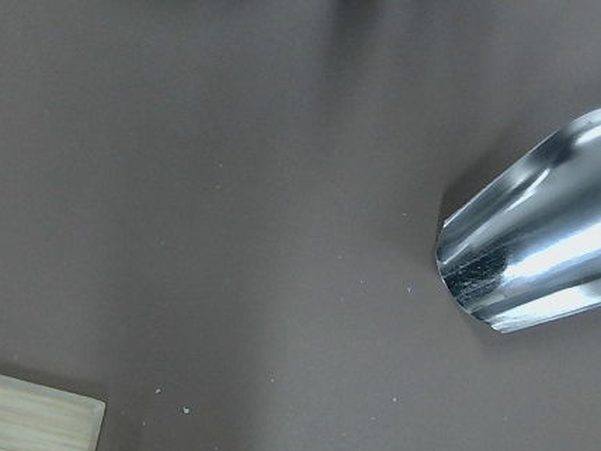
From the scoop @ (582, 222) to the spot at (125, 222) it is 24.9 cm.
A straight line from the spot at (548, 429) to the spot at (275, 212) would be 19.9 cm long.
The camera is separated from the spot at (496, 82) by 36.0 cm.
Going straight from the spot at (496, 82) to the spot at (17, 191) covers 27.2 cm.
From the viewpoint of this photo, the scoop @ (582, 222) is 33.3 cm away.
